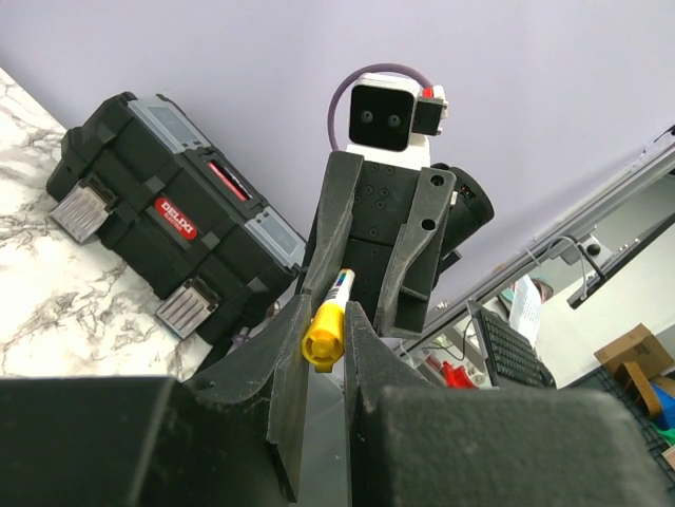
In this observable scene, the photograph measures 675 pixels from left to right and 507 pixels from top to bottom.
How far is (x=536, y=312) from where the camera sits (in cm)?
109.8

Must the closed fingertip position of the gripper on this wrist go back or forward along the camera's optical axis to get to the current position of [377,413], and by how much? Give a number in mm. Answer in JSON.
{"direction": "back", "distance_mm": 115}

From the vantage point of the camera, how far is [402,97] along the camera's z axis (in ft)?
0.835

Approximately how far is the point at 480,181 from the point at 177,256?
0.561 meters

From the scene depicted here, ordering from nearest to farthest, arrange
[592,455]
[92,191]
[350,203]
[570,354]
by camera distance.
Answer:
[592,455] → [350,203] → [92,191] → [570,354]

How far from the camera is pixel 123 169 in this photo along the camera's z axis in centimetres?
62.2

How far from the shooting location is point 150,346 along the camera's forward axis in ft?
2.063

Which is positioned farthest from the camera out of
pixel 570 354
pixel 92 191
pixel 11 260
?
pixel 570 354

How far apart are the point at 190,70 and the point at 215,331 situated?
1.610 ft

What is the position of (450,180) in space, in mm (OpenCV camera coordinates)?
(64, -46, 240)

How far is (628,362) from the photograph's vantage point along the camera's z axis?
2389 mm

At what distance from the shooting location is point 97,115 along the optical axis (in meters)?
0.613

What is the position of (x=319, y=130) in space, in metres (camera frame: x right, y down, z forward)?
(-0.041, -0.243, 0.786)

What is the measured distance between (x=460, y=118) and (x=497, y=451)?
798 mm

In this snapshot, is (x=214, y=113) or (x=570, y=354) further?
(x=570, y=354)

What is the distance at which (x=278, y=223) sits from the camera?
77.3 centimetres

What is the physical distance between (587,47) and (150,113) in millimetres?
737

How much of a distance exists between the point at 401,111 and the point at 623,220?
2264 mm

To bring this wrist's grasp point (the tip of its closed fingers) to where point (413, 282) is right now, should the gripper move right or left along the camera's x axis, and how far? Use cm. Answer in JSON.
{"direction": "right", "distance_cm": 4.8}

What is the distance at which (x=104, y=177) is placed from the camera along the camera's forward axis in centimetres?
62.5

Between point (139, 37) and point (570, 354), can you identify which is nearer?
point (139, 37)

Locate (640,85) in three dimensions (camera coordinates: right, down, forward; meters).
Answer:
(0.519, -0.299, 0.706)

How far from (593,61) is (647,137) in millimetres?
171

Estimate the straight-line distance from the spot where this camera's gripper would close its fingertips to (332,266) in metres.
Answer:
0.055

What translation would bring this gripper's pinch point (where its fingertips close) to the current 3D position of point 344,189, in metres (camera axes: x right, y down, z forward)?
(0.009, -0.059, 0.092)

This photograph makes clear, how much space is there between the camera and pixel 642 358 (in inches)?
93.78

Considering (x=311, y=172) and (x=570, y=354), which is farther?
(x=570, y=354)
